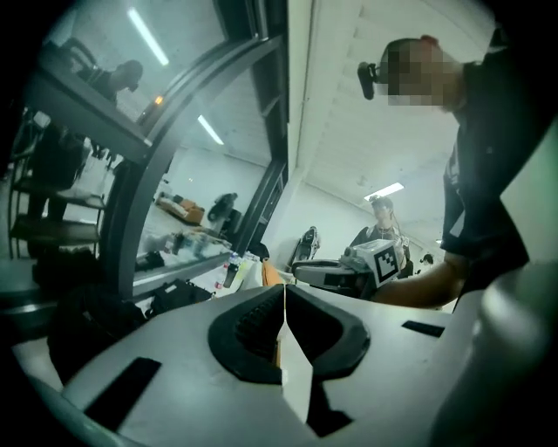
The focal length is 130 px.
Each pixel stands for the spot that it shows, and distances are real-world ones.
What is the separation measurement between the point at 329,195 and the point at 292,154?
222.0 centimetres

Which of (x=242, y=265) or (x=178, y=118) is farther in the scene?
(x=242, y=265)

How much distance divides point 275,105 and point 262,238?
2463mm

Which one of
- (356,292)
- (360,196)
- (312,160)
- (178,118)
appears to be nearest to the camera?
(356,292)

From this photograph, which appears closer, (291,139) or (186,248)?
(186,248)

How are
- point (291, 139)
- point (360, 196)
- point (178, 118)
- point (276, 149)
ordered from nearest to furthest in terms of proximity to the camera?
point (178, 118), point (291, 139), point (276, 149), point (360, 196)

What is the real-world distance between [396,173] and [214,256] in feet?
11.00

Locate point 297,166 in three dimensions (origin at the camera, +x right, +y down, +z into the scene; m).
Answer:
(0.394, -1.379, 3.092)

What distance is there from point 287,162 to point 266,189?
0.59 m

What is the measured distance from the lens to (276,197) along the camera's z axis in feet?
9.48

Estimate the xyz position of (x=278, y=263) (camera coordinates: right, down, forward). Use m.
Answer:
(-0.089, 1.163, 3.636)

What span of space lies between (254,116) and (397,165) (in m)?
2.97

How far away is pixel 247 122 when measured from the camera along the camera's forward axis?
2558mm

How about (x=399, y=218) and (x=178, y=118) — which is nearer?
(x=178, y=118)

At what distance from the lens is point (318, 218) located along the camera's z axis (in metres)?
3.85

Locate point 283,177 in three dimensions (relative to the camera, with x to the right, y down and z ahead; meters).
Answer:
(0.042, -0.901, 2.583)

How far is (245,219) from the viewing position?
6.723 feet

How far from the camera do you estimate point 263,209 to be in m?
2.10

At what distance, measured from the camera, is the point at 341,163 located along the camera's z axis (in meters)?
2.66

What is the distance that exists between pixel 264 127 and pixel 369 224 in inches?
161.20

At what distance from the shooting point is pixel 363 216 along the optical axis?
386.1 cm

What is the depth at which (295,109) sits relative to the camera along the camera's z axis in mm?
1169

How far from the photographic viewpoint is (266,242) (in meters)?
2.94
